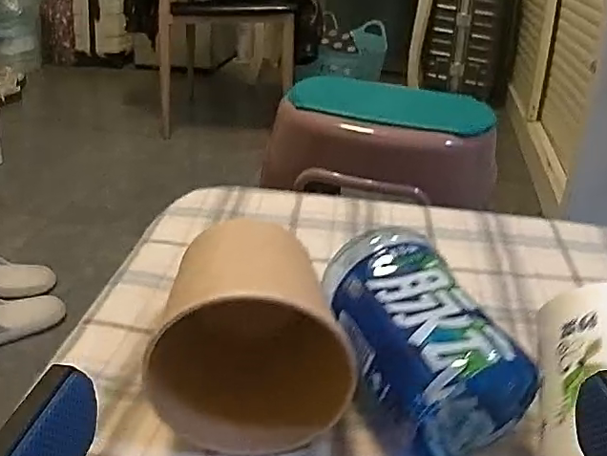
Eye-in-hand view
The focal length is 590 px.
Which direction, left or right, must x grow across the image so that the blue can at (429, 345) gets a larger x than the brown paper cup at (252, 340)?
right

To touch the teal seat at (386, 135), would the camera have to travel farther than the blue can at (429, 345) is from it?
yes

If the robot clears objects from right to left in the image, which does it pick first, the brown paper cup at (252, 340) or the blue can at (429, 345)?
the blue can

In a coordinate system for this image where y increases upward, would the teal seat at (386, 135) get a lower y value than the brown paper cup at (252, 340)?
no

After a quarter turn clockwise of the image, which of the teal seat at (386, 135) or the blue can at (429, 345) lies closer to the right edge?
the teal seat

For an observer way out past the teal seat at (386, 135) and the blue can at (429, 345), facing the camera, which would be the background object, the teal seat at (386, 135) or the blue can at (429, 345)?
the blue can

